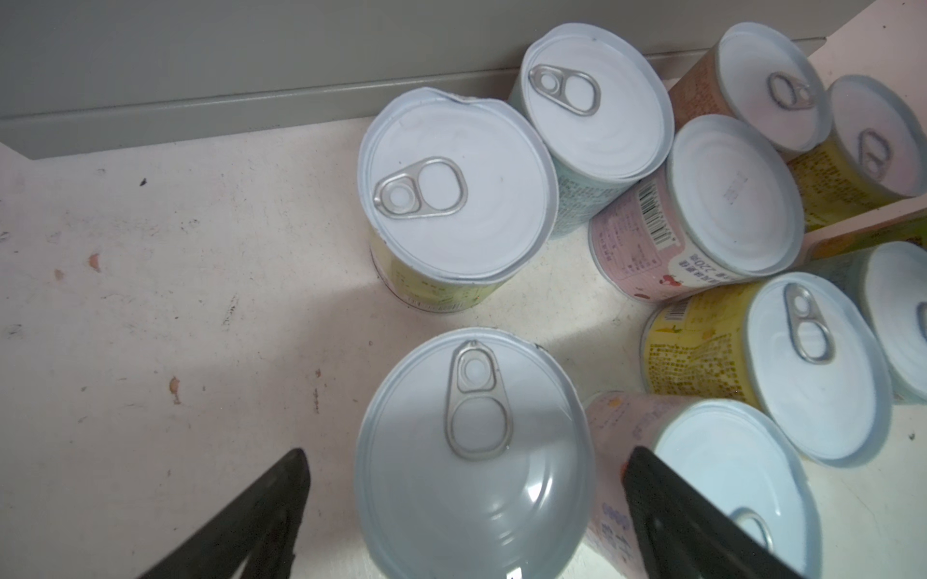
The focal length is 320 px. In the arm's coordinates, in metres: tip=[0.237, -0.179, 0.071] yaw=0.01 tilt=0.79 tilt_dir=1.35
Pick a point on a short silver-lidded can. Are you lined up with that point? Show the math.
Short silver-lidded can: pixel (474, 471)
Going straight down, the gripper lands at: (461, 468)
Gap right in the picture: about 0.005 m
Gap up in the picture: about -0.001 m
Picture right, in the arm's axes = (cos(yaw), sin(yaw)) = (cos(0.01), sin(0.01)) = (1.000, 0.010)
Picture up, in the arm's axes = (-sin(yaw), cos(yaw)) = (-0.010, 1.000)
Move = gap right * picture right + gap up * picture up = 0.005 * (1.000, 0.010) + (-0.001) * (-0.010, 1.000) = (0.005, -0.001) m
Target = tip + move = (0.237, -0.179) + (0.005, -0.001) = (0.242, -0.180) m
Length of the move = sqrt(0.005^2 + (-0.001)^2) = 0.005 m
Lined up (within 0.02 m)? 0.005 < 0.02, so yes
